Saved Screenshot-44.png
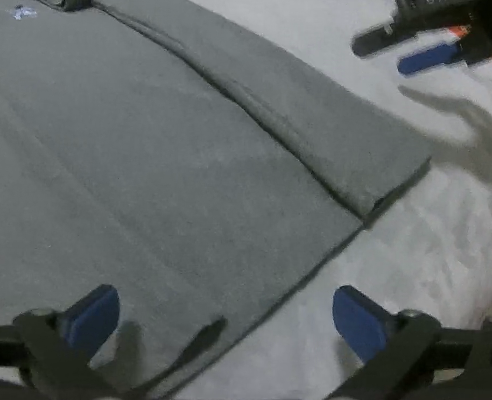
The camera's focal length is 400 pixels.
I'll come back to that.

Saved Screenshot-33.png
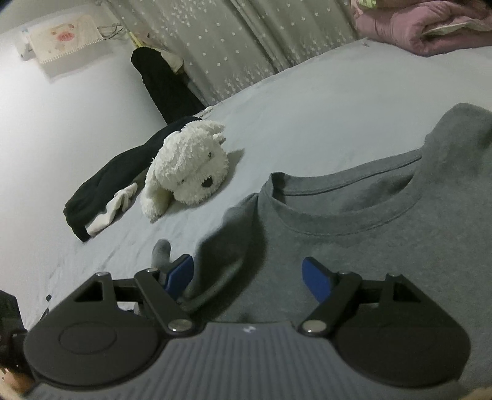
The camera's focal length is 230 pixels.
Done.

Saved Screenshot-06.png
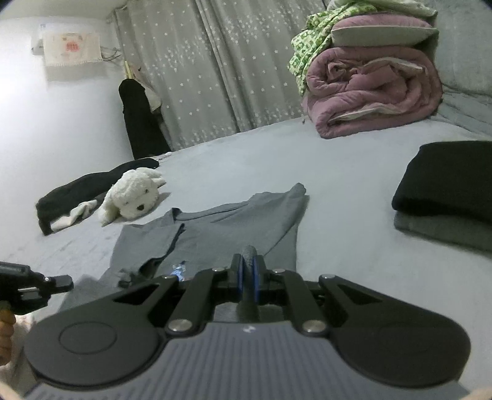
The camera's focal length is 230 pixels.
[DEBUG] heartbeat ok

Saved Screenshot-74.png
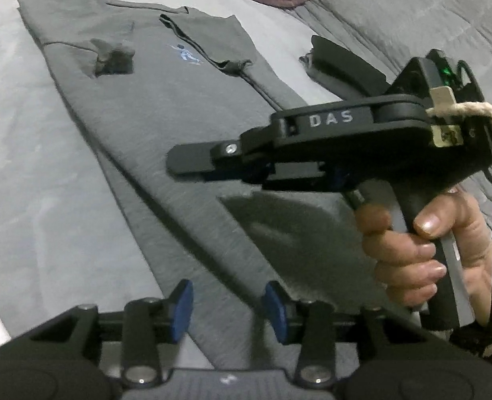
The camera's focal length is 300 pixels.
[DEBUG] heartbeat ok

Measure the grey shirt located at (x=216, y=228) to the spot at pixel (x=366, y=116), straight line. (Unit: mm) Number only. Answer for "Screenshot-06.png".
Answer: 589
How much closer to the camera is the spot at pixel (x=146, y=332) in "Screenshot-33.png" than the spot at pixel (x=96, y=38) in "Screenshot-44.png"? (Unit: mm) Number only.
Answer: 276
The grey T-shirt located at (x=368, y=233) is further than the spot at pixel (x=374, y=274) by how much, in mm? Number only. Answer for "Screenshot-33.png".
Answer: 25
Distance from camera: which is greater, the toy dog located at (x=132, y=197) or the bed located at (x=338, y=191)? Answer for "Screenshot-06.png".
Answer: toy dog
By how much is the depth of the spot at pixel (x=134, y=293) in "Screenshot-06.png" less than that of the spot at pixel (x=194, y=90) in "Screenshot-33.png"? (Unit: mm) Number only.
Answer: 2029
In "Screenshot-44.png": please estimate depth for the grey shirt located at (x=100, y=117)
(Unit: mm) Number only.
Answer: 254
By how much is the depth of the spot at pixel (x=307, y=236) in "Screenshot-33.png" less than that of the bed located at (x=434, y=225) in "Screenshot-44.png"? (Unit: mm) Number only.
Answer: 58
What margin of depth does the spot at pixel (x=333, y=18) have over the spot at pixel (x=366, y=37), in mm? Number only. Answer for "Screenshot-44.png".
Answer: 169
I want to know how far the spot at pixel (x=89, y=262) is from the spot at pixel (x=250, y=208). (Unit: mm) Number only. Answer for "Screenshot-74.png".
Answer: 124
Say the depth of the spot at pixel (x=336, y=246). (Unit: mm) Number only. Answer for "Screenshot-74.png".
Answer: 255
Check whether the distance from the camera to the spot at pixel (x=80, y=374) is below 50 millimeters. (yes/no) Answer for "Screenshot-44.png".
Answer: No
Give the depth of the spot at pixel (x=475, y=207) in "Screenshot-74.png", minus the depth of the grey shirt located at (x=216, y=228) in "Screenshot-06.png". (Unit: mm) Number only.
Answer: -188
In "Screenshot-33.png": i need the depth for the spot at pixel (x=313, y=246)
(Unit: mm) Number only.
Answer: 177
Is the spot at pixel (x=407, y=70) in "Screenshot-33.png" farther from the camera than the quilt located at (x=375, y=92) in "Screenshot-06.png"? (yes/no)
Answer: No
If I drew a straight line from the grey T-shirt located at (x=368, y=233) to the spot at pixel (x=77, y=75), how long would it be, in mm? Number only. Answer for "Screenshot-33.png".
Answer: 2312
